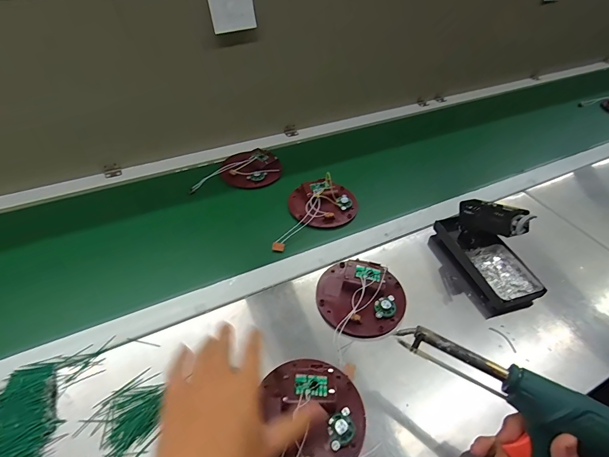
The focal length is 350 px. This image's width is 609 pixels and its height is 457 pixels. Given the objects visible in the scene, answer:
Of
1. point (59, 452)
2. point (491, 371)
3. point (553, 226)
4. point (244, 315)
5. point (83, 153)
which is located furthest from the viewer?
point (83, 153)

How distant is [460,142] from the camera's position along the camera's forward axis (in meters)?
1.417

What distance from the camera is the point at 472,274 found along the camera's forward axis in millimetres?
512

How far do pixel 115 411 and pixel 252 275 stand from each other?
22.8 cm

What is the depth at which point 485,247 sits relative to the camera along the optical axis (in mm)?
543

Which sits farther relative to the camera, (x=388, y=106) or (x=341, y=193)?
(x=388, y=106)

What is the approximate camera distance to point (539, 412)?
285 millimetres

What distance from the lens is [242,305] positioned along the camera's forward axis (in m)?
0.484

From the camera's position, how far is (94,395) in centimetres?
39.1

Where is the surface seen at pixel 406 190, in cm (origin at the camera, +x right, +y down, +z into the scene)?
(54.0, -19.9, 185.2)

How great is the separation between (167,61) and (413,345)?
4.007 ft

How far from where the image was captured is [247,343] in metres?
0.367

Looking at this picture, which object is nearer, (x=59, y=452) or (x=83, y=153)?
(x=59, y=452)

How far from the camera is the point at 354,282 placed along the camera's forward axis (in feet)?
1.593

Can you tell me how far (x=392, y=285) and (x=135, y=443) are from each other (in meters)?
0.361

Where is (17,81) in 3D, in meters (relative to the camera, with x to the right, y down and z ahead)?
(-0.890, -0.456, 1.086)

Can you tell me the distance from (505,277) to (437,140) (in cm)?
111.6

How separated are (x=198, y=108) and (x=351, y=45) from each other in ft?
1.906

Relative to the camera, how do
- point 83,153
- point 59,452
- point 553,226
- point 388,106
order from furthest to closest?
point 83,153 → point 388,106 → point 553,226 → point 59,452

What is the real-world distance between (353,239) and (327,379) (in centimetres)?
24.3

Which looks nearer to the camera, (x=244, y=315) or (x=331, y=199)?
(x=244, y=315)

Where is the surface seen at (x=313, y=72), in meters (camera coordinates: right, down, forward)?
(0.027, -0.472, 1.057)

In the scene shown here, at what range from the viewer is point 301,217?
60.4 centimetres
